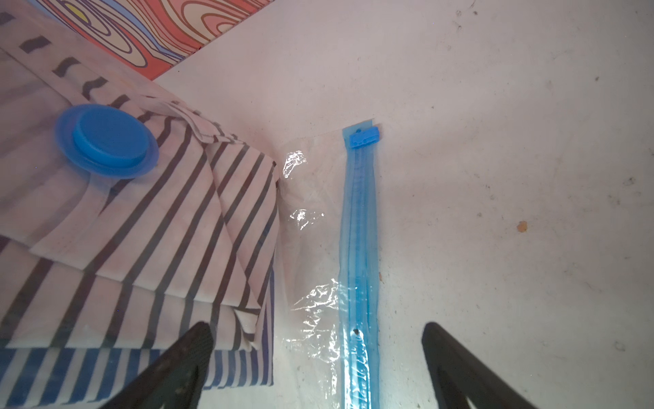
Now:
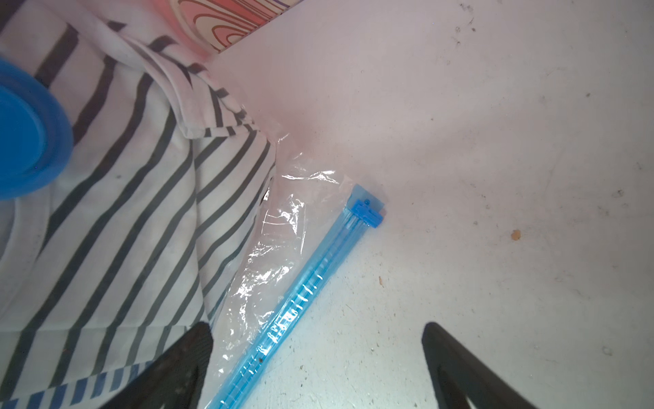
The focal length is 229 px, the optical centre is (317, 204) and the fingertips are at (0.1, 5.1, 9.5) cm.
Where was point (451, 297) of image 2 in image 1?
[454, 293]
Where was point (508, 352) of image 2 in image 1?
[515, 350]
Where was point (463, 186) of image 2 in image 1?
[466, 176]
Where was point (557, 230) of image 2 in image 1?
[565, 221]
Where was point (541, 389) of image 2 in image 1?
[549, 387]
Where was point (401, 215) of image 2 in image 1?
[401, 208]
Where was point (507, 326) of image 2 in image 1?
[514, 321]
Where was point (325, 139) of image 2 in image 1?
[321, 130]
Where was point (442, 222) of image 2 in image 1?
[445, 214]
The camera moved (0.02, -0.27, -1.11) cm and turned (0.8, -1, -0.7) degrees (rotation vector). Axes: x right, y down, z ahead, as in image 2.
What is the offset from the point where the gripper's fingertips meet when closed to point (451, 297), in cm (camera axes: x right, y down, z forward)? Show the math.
In image 1: (454, 293)
Lens distortion: small
With the camera's turn undone = (454, 293) rotated by (-0.8, 1, 0.7) degrees = (459, 299)
Disparity in x = 459 - 451 = 8 px, too small to triangulate
Estimated depth ~ 18.5 cm
Right of the camera ~ 10.9 cm
Down from the camera ~ 7.0 cm
Offset = (right, down, depth) - fingertips = (10.9, 7.0, 18.5) - (0.1, 5.1, 9.5) = (10.8, 1.9, 9.0) cm
Is that point where the fingertips would close? no
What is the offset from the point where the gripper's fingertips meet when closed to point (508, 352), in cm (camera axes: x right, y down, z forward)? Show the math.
In image 1: (515, 350)
Lens distortion: small
With the camera's turn undone = (515, 350) rotated by (-0.8, 1, 0.7) degrees = (522, 359)
Disparity in x = 522 - 508 = 14 px
Pixels from centre = 522 - 317 = 205 px
Depth = (focal length * move right - pixels from centre * move ahead) / disparity = (229 * 0.02 - 205 * (-1.11)) / 14 = (4.58 - (-227.55)) / 14 = 232.13 / 14 = 16.6 cm
Right of the camera ~ 13.9 cm
Down from the camera ~ 10.1 cm
Offset = (right, down, depth) - fingertips = (13.9, 10.1, 16.6) - (0.1, 5.1, 9.5) = (13.8, 5.0, 7.1) cm
Is that point where the fingertips would close? no
